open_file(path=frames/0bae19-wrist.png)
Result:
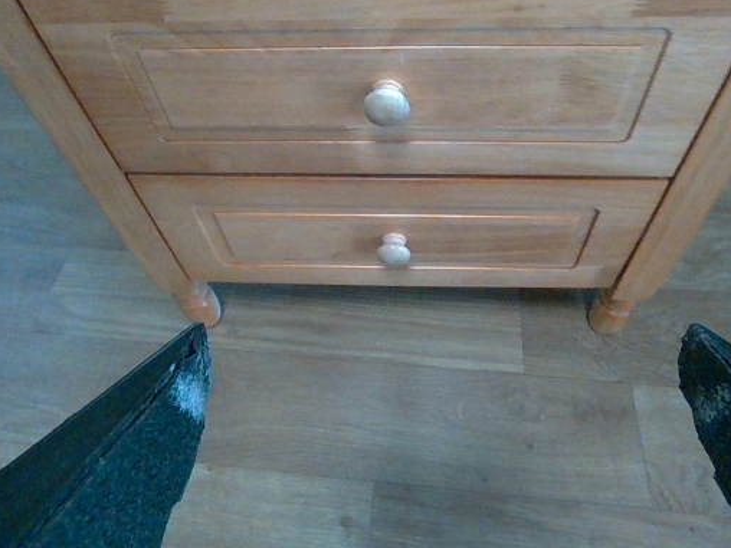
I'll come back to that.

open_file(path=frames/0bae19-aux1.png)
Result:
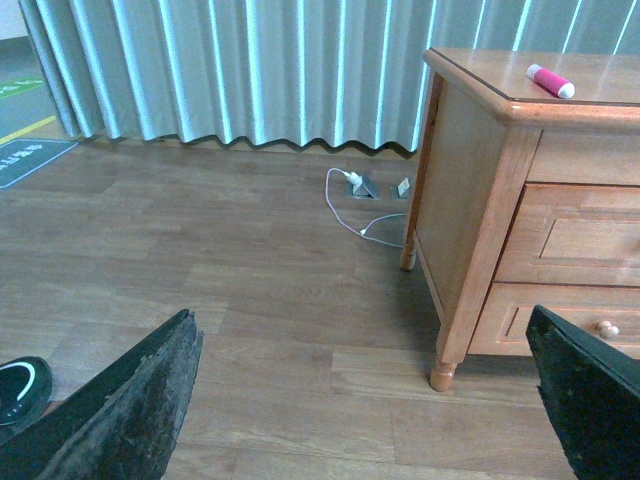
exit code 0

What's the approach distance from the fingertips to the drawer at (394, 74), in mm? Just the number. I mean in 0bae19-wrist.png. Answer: 233
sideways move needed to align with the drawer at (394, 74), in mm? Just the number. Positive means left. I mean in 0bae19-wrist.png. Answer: 5
